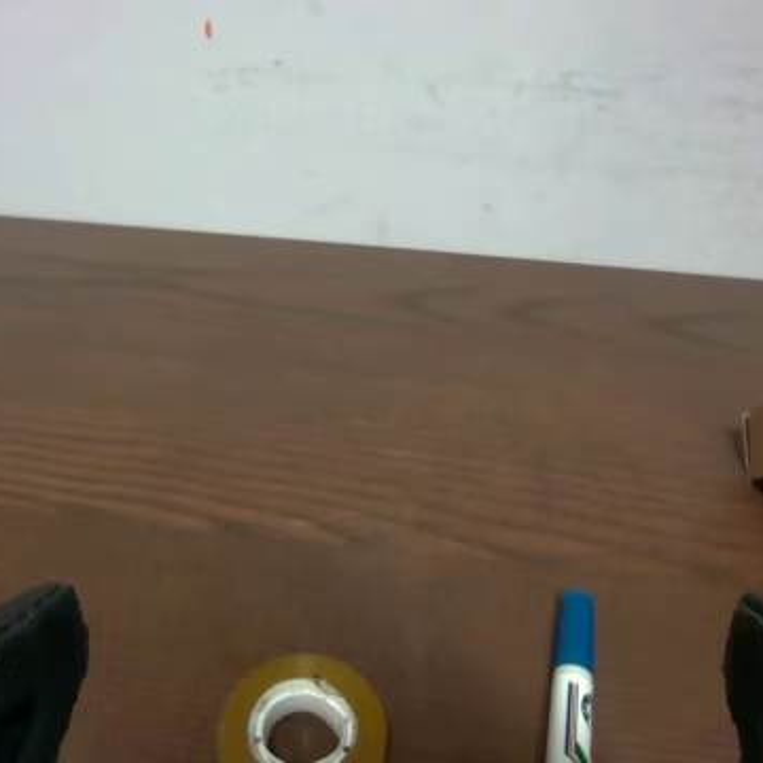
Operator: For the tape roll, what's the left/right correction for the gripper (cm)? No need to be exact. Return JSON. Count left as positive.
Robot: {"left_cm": 3}
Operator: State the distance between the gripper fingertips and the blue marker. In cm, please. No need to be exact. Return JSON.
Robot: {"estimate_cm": 20}
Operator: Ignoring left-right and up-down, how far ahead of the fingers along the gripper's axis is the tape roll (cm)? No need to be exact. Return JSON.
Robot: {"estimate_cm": 10}
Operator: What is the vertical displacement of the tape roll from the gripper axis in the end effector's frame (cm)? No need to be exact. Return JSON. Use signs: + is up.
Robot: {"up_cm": -13}
